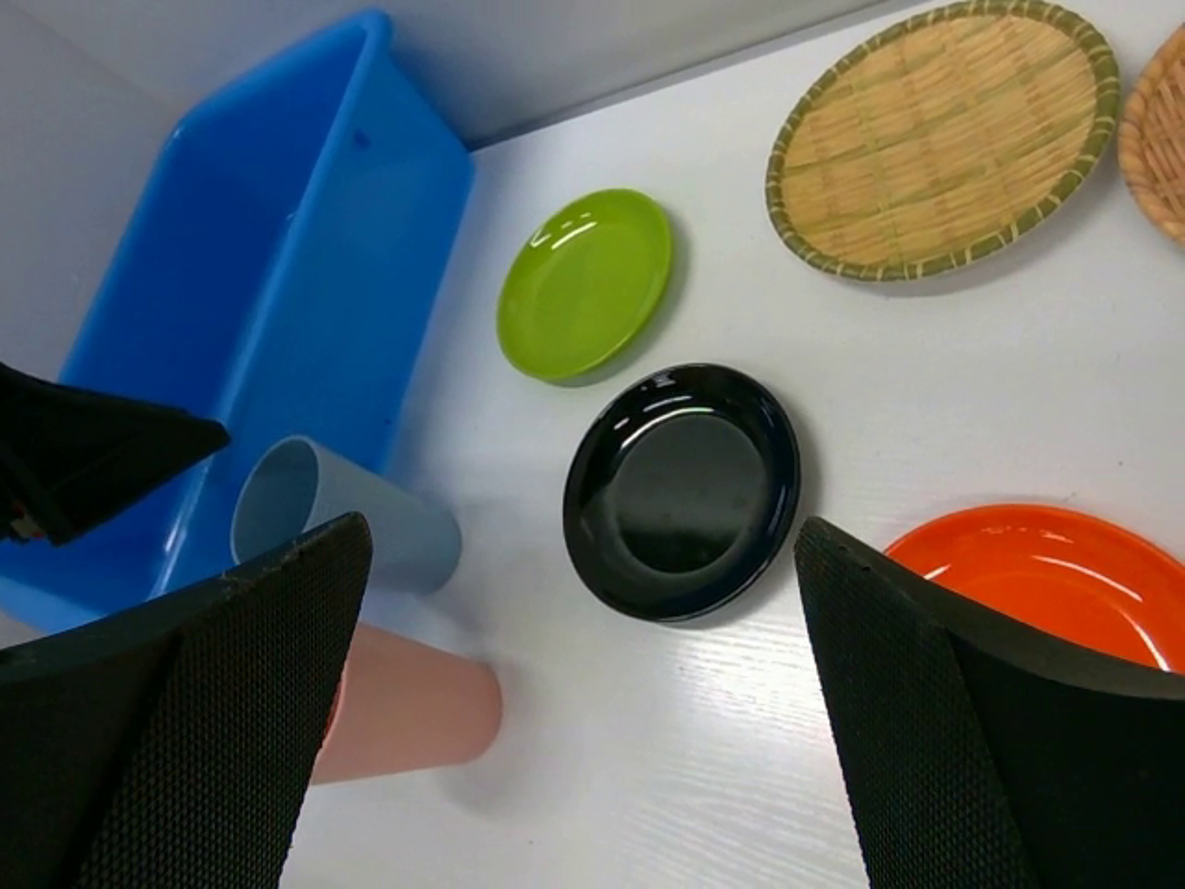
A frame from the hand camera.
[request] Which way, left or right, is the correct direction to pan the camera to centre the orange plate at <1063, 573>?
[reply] right
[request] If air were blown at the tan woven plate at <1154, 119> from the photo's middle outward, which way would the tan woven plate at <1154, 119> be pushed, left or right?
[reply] right
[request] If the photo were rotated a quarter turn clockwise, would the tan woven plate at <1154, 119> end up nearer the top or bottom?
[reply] bottom
